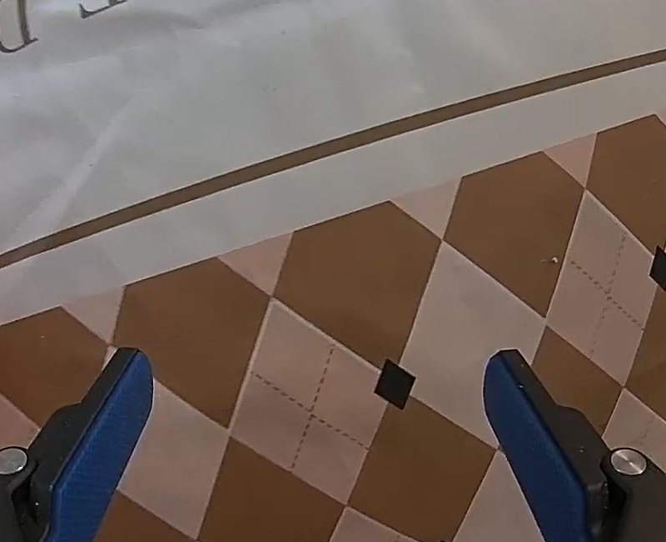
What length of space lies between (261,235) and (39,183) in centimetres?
8.5

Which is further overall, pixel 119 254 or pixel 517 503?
pixel 517 503

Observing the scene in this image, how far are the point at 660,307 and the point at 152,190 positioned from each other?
0.207 meters

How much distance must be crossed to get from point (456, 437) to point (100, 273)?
14.3cm

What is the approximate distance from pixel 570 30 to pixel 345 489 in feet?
0.648

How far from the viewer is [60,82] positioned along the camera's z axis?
0.520ft

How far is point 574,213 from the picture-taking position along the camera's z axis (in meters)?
0.179

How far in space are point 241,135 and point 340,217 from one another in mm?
43

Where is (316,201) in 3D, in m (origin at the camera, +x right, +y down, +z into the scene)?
(-0.005, -0.023, 0.171)

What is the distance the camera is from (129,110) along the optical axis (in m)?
0.162

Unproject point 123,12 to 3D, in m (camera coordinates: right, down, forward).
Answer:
(-0.076, -0.092, 0.157)

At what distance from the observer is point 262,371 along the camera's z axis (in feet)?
0.575

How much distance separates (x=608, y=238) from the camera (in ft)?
0.594

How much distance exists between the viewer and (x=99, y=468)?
79 mm

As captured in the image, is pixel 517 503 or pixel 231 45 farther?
pixel 517 503

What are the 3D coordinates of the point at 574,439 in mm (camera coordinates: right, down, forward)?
(41, 30, 78)

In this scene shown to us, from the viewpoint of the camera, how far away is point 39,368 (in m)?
0.169

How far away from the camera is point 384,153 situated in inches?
6.73

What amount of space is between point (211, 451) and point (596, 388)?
0.501 feet

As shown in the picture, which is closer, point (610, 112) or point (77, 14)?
point (77, 14)

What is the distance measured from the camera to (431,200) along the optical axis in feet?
0.571
